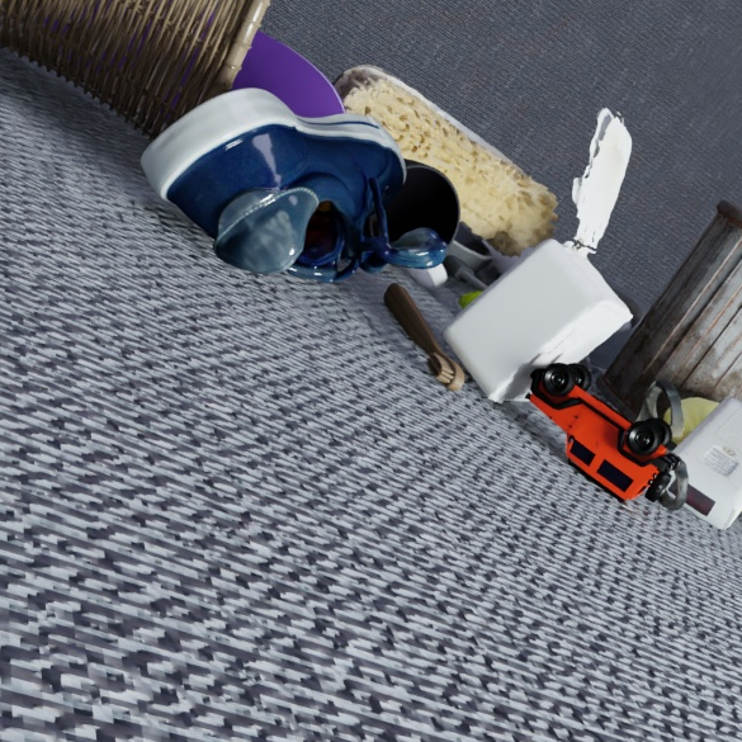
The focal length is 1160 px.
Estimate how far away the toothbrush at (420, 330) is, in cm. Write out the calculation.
Opposite edges: (387, 286), (460, 389)
Actual span parallel to the image plane: about 7.9 cm
Span in pixels = sqrt((460 - 387)^2 + (389 - 286)^2) = 126 px
Depth = focal length * actual span / span in pixels = 1160 * 7.9 / 126 = 72.7 cm
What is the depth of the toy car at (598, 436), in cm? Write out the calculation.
Opposite edges: (530, 383), (687, 491)
Actual span parallel to the image plane: about 11.1 cm
Span in pixels = sqrt((687 - 530)^2 + (491 - 383)^2) = 191 px
Depth = focal length * actual span / span in pixels = 1160 * 11.1 / 191 = 67.4 cm
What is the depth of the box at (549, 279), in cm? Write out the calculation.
Opposite edges: (631, 137), (467, 371)
Actual span parallel to the image plane: about 17.8 cm
Span in pixels = sqrt((631 - 467)^2 + (371 - 137)^2) = 286 px
Depth = focal length * actual span / span in pixels = 1160 * 17.8 / 286 = 72.2 cm
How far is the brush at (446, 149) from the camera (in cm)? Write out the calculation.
Opposite edges: (342, 73), (549, 238)
Actual span parallel to the image plane: about 25.0 cm
Span in pixels = sqrt((549 - 342)^2 + (238 - 73)^2) = 265 px
Depth = focal length * actual span / span in pixels = 1160 * 25.0 / 265 = 109.4 cm
